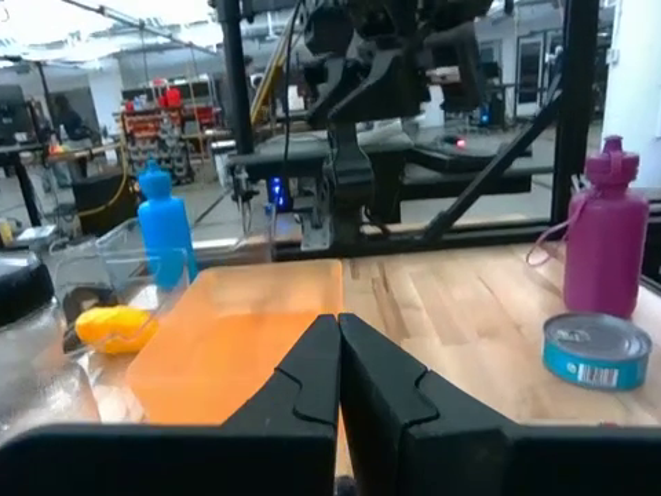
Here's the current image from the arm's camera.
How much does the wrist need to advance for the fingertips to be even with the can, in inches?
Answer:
Approx. 9.8 inches.
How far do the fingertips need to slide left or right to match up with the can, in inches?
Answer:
Right by 10.2 inches.
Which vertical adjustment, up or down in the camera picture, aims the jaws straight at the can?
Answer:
Down.
